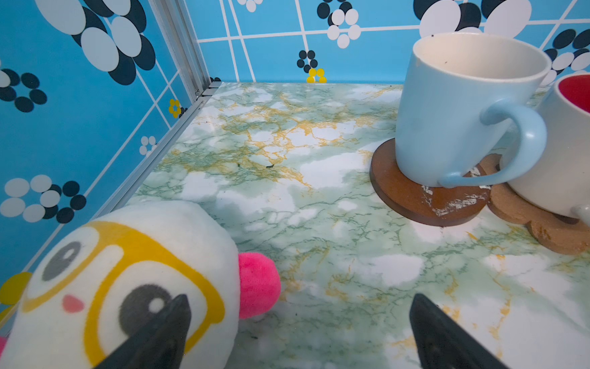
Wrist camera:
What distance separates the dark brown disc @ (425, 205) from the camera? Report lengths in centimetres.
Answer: 21.1 cm
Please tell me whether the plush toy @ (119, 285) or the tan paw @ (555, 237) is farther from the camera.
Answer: the tan paw
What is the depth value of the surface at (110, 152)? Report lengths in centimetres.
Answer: 29.9 cm
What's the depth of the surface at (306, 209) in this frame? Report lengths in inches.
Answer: 9.2 in
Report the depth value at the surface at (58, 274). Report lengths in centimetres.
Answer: 10.9 cm
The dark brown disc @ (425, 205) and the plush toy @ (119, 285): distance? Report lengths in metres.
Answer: 0.230 m
